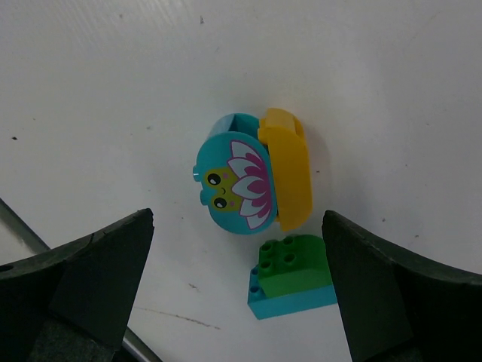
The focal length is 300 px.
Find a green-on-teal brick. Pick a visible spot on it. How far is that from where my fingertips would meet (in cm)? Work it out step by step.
Where the fingertips would meet: at (236, 216), depth ≈ 14.9 cm
Green-on-teal brick: at (294, 275), depth ≈ 18.5 cm
Ahead = object depth - fingertip depth = 18.5 - 14.9 = 3.6 cm
Right of the fingertips ≈ 3.5 cm
Down from the fingertips ≈ 4.2 cm
Straight-line distance = √(ahead² + right² + down²) = √(3.6² + 3.5² + 4.2²) = 6.5 cm
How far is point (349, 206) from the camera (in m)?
0.193
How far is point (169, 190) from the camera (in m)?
0.200
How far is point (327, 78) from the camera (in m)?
0.156
